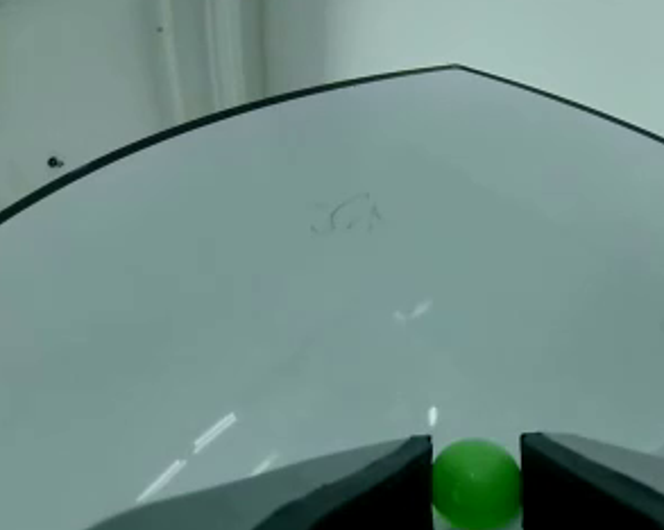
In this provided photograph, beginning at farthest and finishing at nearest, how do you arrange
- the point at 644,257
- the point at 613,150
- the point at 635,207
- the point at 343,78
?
1. the point at 343,78
2. the point at 613,150
3. the point at 635,207
4. the point at 644,257

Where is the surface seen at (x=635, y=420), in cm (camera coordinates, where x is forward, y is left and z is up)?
(9.6, -12.0, -6.8)

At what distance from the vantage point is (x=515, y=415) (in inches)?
4.49

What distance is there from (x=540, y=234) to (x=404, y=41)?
1.32 m

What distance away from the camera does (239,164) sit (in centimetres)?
30.2

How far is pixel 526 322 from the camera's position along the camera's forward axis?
14.5cm

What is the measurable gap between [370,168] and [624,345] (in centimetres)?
22.2

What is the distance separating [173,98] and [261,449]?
213.4cm

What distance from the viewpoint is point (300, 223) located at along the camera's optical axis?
8.97 inches

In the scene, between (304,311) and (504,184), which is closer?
(304,311)

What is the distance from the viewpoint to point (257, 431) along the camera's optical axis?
0.431 feet

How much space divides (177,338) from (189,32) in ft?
6.78

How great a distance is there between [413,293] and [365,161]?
0.15 metres

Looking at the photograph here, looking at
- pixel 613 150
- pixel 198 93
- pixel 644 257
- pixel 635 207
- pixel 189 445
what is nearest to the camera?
pixel 189 445

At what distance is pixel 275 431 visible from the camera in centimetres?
13.0

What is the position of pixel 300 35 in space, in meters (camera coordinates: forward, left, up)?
(1.709, 0.244, 1.200)

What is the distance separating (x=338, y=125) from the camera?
350 millimetres

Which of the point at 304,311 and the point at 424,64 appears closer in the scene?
the point at 304,311

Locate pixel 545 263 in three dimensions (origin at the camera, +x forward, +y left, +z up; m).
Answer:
(0.173, -0.122, 0.001)

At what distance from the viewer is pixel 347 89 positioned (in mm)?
453

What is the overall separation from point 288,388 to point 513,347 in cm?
10.0

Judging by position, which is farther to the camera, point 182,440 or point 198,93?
point 198,93

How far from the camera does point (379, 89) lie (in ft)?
1.48
